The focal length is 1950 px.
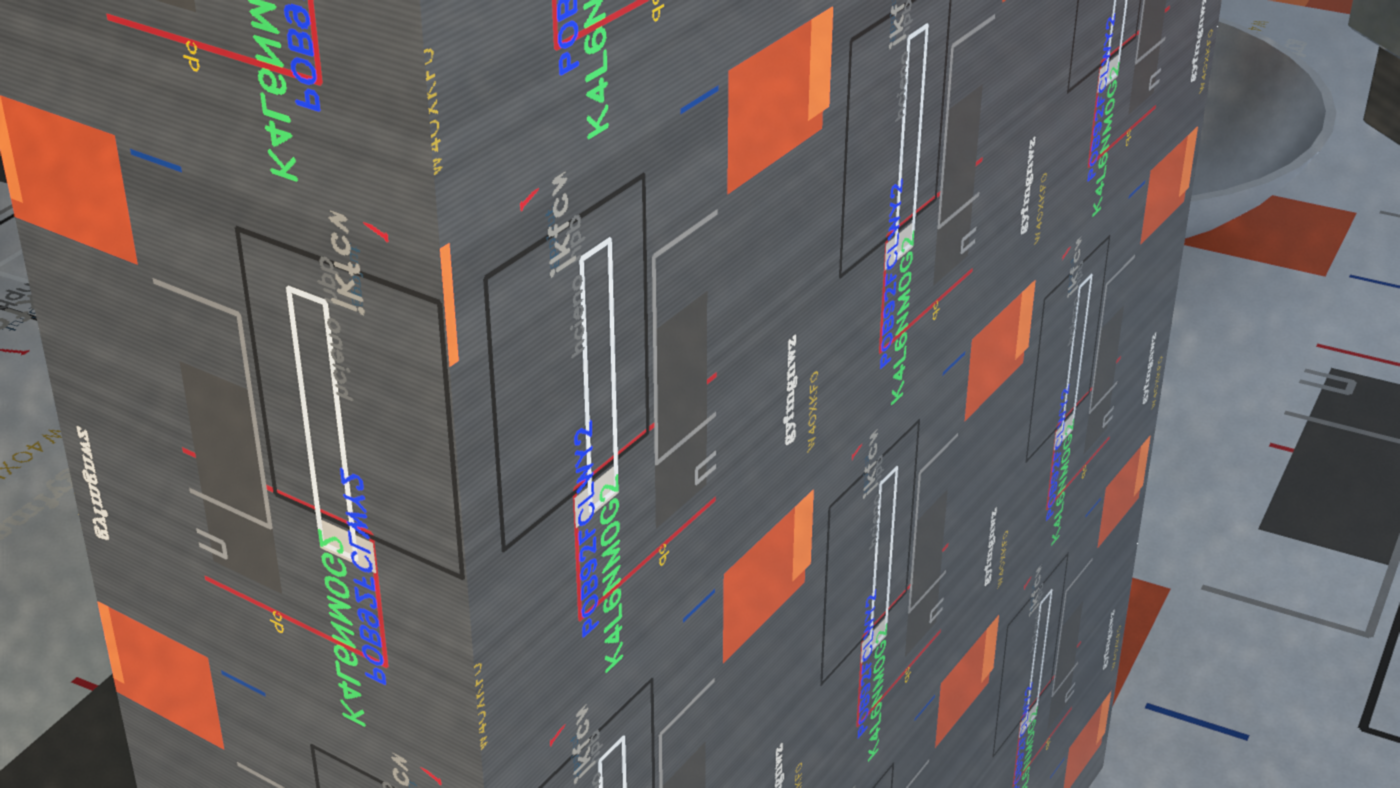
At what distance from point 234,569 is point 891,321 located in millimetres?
85

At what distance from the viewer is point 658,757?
218 mm

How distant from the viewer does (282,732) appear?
204 mm

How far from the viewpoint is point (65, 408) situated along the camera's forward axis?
7.83 inches

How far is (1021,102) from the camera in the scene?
249 mm

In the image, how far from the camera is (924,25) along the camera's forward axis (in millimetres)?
218

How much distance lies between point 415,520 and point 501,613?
0.043 feet

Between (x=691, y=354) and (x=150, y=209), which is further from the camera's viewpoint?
(x=691, y=354)

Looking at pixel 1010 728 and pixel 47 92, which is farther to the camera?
pixel 1010 728

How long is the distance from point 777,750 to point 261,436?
93 millimetres

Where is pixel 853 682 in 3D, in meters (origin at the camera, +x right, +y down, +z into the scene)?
(0.021, 0.039, 0.262)

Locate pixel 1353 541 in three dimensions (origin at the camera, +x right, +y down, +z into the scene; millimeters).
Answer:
(155, 35, 461)

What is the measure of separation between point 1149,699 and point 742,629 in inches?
8.33

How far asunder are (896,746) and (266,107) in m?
0.160

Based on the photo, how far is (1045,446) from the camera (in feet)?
0.986

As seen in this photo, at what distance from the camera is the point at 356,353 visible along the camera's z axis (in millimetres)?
168

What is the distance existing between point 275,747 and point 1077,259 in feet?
0.461

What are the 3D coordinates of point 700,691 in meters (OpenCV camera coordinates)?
(0.000, 0.034, 0.222)

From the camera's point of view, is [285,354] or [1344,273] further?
[1344,273]

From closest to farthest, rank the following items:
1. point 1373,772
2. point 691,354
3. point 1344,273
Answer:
1. point 691,354
2. point 1373,772
3. point 1344,273

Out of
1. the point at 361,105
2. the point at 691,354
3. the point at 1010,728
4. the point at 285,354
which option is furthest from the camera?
the point at 1010,728

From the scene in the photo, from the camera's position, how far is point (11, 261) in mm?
574

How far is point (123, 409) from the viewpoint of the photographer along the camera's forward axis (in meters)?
0.193
